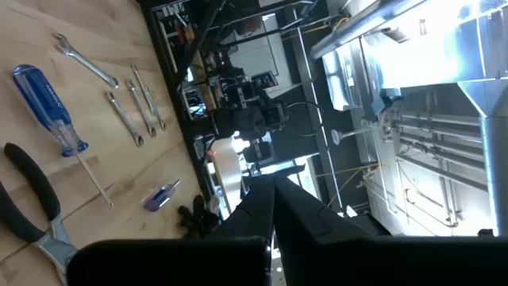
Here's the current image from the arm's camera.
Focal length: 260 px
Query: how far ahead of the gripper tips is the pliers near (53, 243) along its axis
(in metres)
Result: The pliers near (53, 243): 0.084 metres.
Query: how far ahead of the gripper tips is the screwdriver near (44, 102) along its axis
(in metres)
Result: The screwdriver near (44, 102): 0.147 metres.
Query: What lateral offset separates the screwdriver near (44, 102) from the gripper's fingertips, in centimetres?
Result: My estimate is 21.0 centimetres to the left.
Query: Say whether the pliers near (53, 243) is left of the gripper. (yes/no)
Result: Yes.
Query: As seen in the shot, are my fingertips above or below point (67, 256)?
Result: In the shot, the fingertips are above point (67, 256).
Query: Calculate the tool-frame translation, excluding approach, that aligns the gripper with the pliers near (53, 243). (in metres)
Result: Go 0.187 metres to the left and 0.109 metres down.
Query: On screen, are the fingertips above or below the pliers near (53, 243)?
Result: The fingertips appear above the pliers near (53, 243) in the frame.
